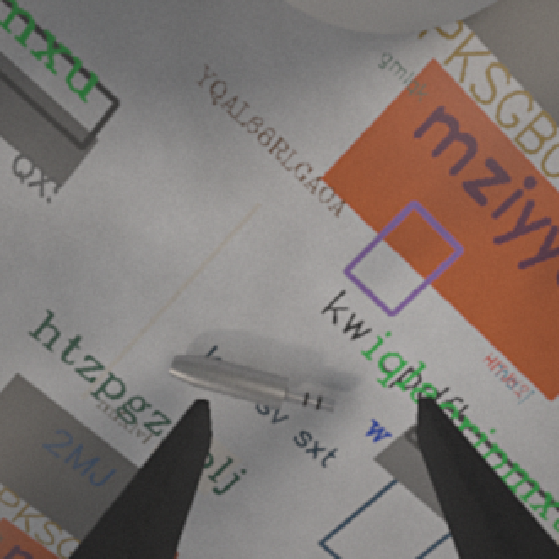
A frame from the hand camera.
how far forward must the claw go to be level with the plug about 17 millimeters
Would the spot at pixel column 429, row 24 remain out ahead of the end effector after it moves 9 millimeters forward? yep
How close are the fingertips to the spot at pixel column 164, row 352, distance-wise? about 48 millimeters
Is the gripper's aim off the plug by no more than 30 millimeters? yep
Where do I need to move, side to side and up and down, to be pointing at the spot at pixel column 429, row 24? 25 millimeters right, then 82 millimeters up
